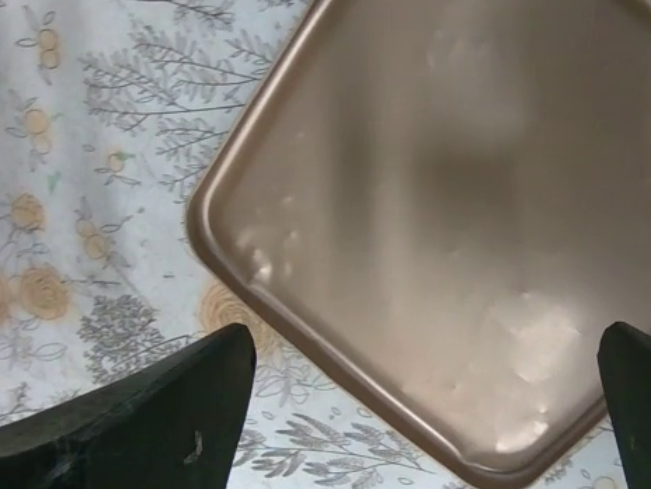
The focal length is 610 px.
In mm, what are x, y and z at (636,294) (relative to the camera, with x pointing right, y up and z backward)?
(117, -19, -213)

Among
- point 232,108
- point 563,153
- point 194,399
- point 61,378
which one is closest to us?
point 194,399

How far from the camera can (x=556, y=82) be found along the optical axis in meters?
0.21

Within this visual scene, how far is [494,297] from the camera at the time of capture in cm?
23.4

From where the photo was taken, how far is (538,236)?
0.732 ft

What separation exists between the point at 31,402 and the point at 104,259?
98 mm

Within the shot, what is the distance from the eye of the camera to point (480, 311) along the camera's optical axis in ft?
0.78

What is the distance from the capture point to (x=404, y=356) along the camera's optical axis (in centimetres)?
25.4

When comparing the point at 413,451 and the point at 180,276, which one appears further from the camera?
the point at 180,276

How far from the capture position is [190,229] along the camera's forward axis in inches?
10.96

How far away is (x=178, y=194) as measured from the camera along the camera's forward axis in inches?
11.00

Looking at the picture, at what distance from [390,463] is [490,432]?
49 mm

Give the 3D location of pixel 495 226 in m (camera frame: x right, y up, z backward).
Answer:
(0.066, 0.007, -0.228)

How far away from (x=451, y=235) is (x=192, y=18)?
0.446 ft

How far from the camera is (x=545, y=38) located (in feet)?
0.68

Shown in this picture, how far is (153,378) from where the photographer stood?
0.11 meters

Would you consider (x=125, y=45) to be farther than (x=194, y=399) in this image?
Yes

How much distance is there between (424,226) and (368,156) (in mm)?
35

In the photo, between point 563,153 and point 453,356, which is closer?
point 563,153

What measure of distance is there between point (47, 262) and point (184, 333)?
78 millimetres

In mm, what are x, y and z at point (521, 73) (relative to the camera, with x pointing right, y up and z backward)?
(71, 62, -213)

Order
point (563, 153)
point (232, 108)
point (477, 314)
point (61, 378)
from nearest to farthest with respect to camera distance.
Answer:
point (563, 153), point (477, 314), point (232, 108), point (61, 378)

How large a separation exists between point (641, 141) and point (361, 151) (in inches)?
4.16
